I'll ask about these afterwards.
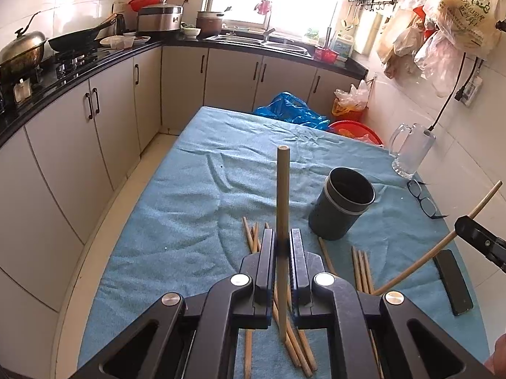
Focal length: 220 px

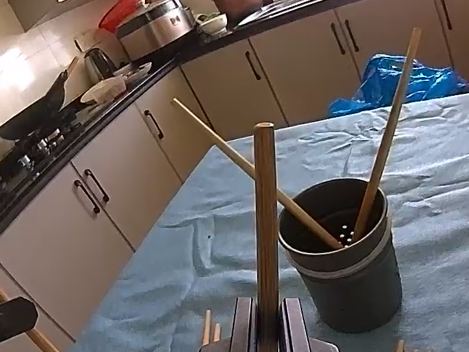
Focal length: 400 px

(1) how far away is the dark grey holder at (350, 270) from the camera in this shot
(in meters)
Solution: 0.257 meters
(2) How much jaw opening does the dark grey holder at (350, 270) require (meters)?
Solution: 0.074 meters
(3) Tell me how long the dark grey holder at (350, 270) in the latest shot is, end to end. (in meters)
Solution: 0.122 meters
